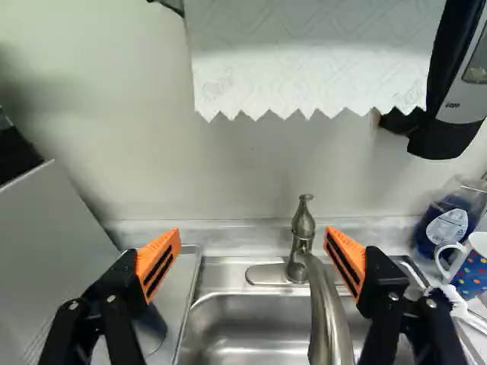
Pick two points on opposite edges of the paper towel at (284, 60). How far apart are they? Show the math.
Physical size ~ 20.1 cm
Edge pixels: (192, 60), (429, 60)
Apparent size = 429 - 192 = 237 px
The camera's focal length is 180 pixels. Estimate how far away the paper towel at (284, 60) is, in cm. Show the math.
Depth = focal length * physical size / apparent size = 180 * 20.1 / 237 = 15.3 cm
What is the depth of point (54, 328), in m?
0.09
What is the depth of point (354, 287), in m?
0.13
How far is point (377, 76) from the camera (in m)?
0.15
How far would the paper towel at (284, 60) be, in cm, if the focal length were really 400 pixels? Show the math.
Depth = focal length * physical size / apparent size = 400 * 20.1 / 237 = 33.9 cm
